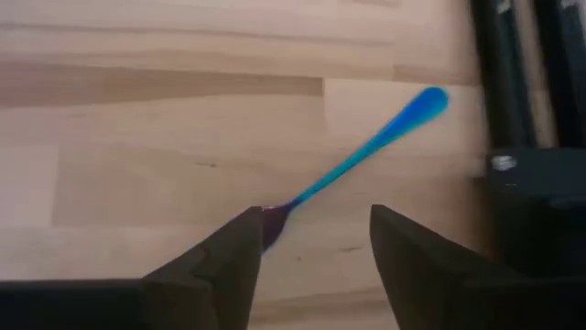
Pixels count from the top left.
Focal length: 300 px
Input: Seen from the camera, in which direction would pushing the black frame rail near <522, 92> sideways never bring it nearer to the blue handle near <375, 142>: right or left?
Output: Right.
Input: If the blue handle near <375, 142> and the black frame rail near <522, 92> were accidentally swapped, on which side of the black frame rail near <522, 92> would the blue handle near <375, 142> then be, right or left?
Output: Right.
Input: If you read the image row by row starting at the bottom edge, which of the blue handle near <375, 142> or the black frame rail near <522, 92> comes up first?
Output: The blue handle.
